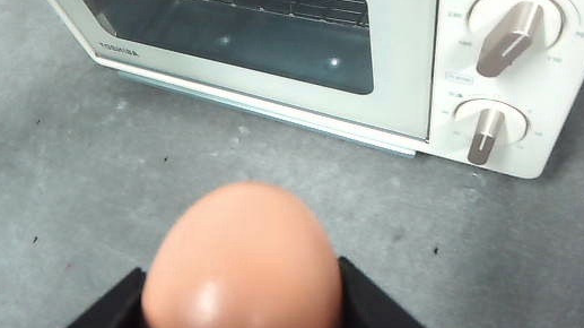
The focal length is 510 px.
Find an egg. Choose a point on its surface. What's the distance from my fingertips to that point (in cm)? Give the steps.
Where the fingertips would meet: at (241, 279), depth ≈ 12.3 cm
Egg: at (242, 299), depth ≈ 9.0 cm
Forward = object depth - fingertip depth = 9.0 - 12.3 = -3.3 cm
Right of the fingertips ≈ 0.0 cm
Down from the fingertips ≈ -0.4 cm
Straight-line distance = √(forward² + right² + down²) = √((-3.3)² + 0.0² + (-0.4)²) = 3.3 cm
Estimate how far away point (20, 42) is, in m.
0.544
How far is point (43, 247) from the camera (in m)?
0.404
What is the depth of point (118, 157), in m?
0.431
